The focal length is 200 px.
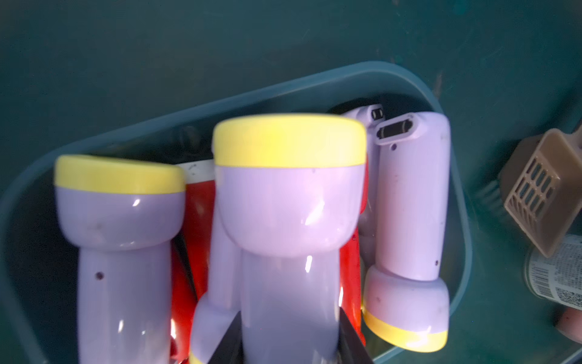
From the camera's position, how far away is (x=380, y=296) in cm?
11.9

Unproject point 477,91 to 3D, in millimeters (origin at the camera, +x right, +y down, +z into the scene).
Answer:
(190, -92, 204)

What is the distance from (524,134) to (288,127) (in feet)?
0.999

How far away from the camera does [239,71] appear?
0.162 m

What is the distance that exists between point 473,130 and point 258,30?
0.226 m

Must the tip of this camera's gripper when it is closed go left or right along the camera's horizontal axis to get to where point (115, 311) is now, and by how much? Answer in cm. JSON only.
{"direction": "left", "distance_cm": 7.2}

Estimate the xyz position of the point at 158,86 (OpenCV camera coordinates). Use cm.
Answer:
(-9.7, -7.2, 15.3)

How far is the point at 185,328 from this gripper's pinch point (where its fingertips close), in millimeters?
61

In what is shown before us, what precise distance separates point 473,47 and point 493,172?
119 mm

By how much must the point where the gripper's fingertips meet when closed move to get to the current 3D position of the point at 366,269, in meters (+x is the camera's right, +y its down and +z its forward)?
(0.053, 0.002, 0.045)

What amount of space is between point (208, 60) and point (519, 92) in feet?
1.017

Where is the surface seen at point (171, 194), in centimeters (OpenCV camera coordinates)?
(-5.3, 0.2, 9.3)

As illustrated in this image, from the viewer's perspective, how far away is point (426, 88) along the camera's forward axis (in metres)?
0.115

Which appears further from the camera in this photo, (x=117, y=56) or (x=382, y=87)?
(x=117, y=56)

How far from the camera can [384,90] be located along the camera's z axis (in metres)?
0.124

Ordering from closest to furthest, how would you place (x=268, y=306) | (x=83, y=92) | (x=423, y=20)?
(x=268, y=306)
(x=83, y=92)
(x=423, y=20)

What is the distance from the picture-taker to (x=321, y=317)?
0.218ft

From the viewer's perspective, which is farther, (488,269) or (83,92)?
(488,269)

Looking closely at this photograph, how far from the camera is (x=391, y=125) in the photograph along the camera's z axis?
0.121 metres

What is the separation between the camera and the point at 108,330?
84 millimetres

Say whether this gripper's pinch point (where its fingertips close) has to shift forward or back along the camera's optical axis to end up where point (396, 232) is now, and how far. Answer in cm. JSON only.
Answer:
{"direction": "forward", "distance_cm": 2.2}

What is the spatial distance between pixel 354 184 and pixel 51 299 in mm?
148

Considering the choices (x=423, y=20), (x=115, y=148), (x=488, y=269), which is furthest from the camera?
(x=488, y=269)

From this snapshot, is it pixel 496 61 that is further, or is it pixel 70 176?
pixel 496 61

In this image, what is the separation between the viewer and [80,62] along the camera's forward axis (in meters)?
0.143

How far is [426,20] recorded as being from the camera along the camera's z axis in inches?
7.45

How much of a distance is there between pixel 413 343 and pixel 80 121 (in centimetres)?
25.1
